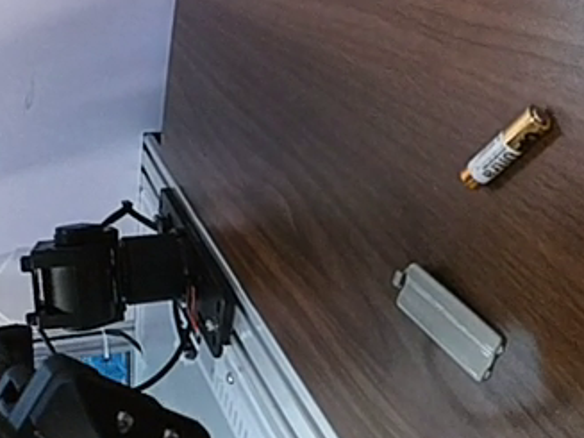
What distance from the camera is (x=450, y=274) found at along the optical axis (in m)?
0.250

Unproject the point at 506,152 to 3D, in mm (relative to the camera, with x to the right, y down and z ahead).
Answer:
(76, -25, 207)

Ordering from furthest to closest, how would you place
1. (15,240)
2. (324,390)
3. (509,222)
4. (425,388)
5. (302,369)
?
(15,240), (302,369), (324,390), (425,388), (509,222)

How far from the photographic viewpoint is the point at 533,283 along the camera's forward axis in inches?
8.22

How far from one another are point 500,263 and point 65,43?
531 millimetres

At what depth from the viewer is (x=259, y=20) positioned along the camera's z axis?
406mm

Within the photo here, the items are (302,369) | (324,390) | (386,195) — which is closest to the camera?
(386,195)

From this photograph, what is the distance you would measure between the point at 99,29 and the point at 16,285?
0.292 meters

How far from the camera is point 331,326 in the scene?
0.342 meters

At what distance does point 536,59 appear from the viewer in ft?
0.659

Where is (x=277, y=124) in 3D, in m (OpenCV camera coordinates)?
(-0.009, -0.061, 0.389)

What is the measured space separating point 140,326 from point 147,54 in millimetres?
365

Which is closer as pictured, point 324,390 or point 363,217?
point 363,217

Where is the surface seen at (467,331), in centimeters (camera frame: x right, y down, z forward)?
(7.1, 4.5, 23.6)

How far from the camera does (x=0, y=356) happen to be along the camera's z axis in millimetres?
234

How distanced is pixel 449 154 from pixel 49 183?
55.4cm

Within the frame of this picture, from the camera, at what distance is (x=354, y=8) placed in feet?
0.989

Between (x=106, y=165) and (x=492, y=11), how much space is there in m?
0.561

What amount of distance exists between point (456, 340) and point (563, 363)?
0.053 meters

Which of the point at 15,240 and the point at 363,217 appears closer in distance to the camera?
the point at 363,217

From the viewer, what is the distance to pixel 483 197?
0.230 m

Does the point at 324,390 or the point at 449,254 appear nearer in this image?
the point at 449,254

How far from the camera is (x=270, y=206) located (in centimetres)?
40.7
